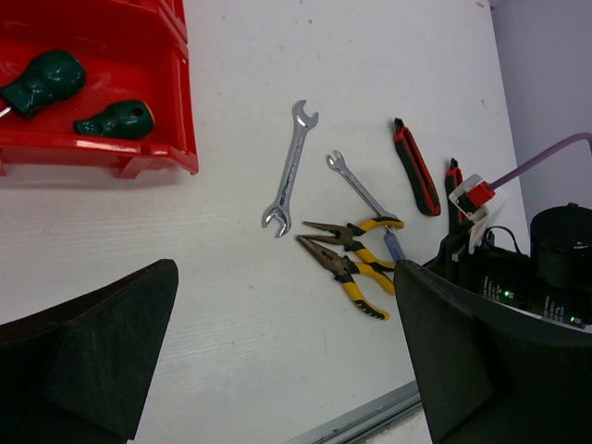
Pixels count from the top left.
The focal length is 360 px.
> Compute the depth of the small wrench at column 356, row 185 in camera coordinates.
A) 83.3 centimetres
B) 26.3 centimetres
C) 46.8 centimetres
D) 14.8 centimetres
C) 46.8 centimetres
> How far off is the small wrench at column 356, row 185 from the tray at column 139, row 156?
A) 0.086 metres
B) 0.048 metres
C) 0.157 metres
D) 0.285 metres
D) 0.285 metres
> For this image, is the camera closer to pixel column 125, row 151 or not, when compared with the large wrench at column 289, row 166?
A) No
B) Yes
B) Yes
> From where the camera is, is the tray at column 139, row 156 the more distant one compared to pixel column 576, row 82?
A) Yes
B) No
B) No
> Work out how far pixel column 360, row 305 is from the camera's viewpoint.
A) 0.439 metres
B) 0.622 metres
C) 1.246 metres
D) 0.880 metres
A) 0.439 metres
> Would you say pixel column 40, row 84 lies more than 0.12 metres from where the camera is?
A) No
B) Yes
B) Yes
